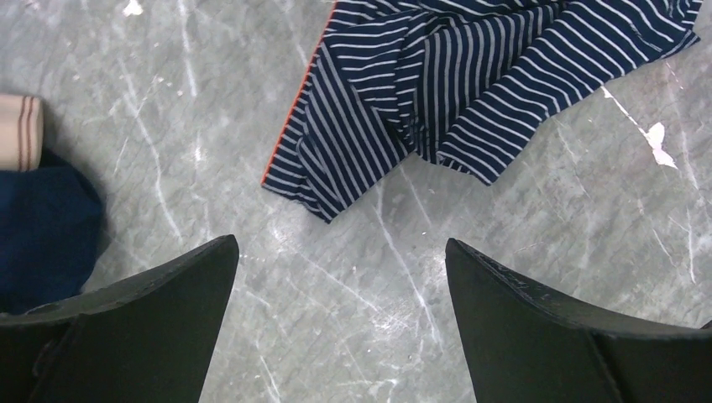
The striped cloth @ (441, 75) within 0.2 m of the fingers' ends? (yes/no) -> yes
